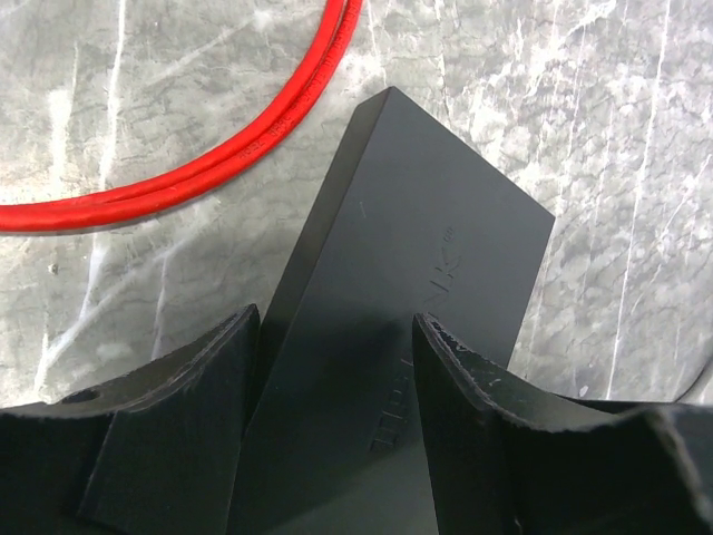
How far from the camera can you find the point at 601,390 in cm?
26.1

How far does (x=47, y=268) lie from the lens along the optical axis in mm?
124

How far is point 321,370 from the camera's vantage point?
0.461 feet

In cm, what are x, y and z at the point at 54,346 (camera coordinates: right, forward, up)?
(-8.7, 12.5, -2.2)

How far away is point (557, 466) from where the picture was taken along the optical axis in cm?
5.0

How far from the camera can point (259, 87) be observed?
0.500 ft

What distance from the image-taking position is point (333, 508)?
0.482ft

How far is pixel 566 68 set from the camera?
0.24 metres

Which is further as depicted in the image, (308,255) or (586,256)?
(586,256)

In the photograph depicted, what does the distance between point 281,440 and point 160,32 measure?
0.13 meters

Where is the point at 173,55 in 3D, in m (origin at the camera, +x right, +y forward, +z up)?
(-0.058, 0.138, 0.069)

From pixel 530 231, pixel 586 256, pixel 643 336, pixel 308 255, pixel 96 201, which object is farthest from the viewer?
pixel 643 336

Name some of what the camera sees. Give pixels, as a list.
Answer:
- red cable (224,167)

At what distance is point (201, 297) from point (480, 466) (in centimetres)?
10.6

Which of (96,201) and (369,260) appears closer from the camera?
(96,201)

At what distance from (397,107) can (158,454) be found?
12.8 cm

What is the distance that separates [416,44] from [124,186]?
13.2cm

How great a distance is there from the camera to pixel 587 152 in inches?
9.72
